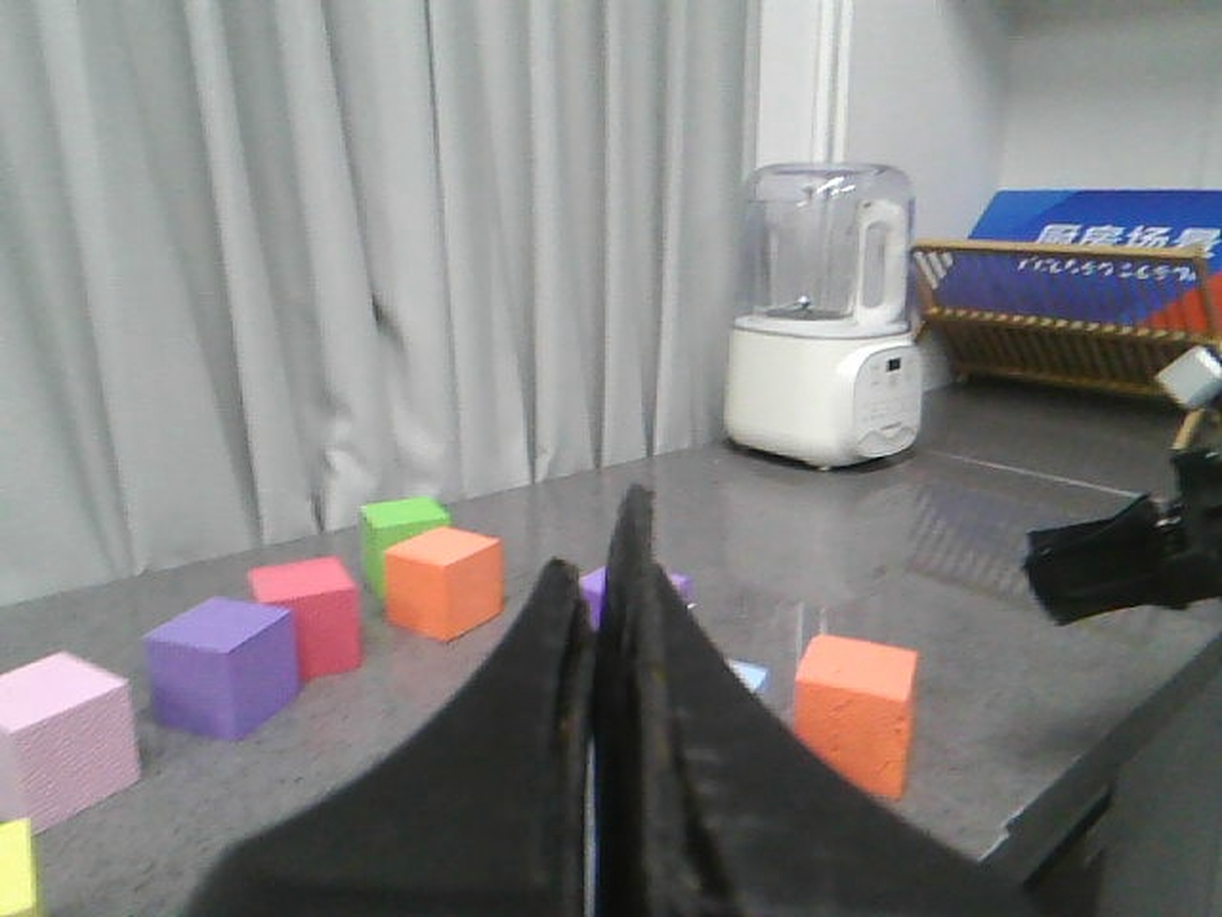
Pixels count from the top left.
- Which way, leftward or rightward in the camera's view, must the large orange cube at 447,572 be slid to knock into the yellow cube at 20,839?
- leftward
- Of the large orange cube at 447,572 and the yellow cube at 20,839, how many sit further left in the photo than the yellow cube at 20,839: none or one?
- none
- Switching sharp focus from the yellow cube at 20,839 to the large orange cube at 447,572, should the focus distance move farther or nearer?
- farther
